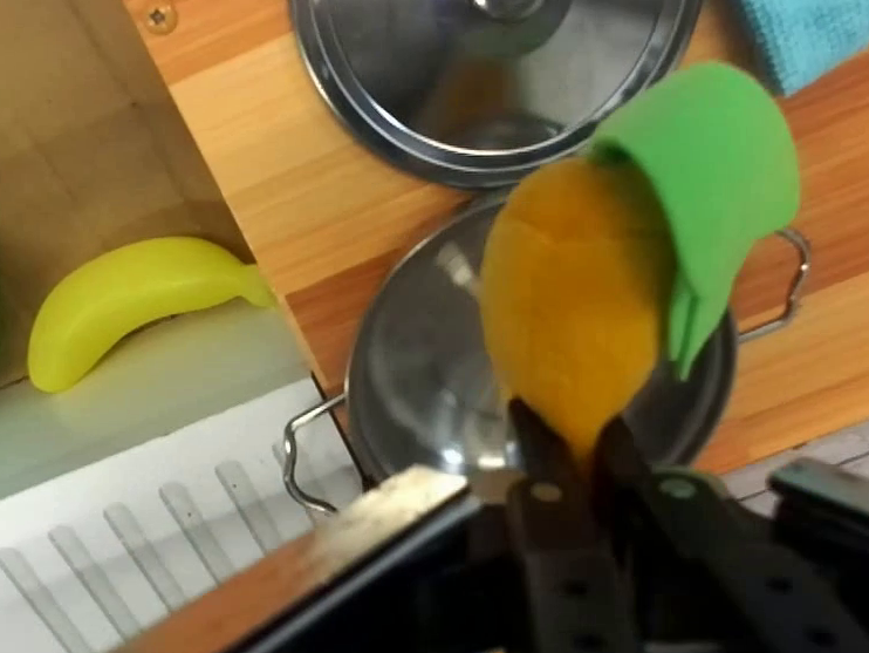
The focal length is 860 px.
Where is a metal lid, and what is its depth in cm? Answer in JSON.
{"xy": [428, 45], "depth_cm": 20.6}
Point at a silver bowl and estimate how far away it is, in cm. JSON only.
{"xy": [414, 345], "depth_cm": 22.6}
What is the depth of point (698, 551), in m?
0.11
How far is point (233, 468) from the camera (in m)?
0.25
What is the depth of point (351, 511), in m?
0.12
